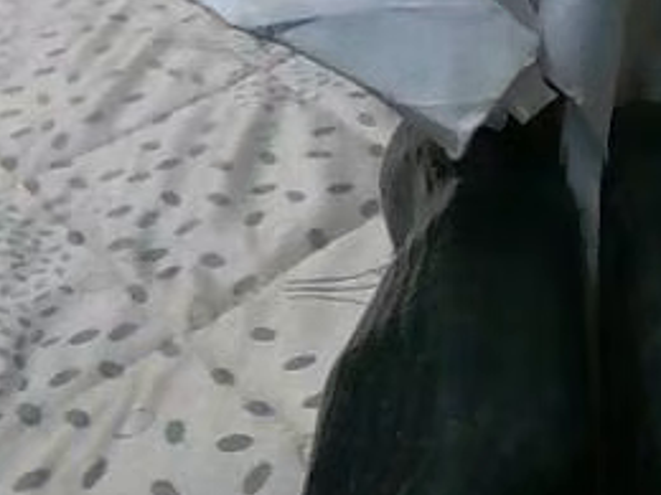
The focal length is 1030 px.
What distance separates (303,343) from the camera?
0.30 m

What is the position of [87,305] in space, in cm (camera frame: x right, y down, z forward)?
(-7.1, 1.6, 32.8)

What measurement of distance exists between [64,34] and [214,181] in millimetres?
142

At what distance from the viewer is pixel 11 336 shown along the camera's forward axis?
12.74 inches

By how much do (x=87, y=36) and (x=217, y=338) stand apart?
202mm

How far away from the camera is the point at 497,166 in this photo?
73 mm

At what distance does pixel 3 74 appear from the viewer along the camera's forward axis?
441 mm

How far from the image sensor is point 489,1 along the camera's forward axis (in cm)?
7.4

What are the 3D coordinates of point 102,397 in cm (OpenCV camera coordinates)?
(-6.0, 3.9, 30.0)

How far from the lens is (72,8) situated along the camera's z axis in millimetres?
479

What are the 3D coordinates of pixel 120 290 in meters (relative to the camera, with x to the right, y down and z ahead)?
(-0.062, 0.012, 0.331)

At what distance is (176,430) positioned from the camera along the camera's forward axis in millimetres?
287

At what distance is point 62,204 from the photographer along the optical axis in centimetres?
36.8

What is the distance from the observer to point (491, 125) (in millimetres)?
76

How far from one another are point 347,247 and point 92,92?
147mm
